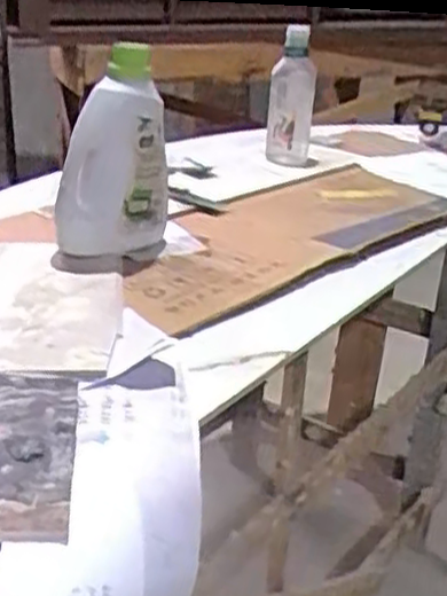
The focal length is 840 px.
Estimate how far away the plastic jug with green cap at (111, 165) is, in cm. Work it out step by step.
Edge pixels: (122, 42), (108, 257)
Physical size ~ 27.1 cm
Size in pixels = sqrt((122 - 108)**2 + (257 - 42)**2) = 215 px
Distance from the camera = focal length * physical size / size in pixels = 840 * 27.1 / 215 = 105.9 cm
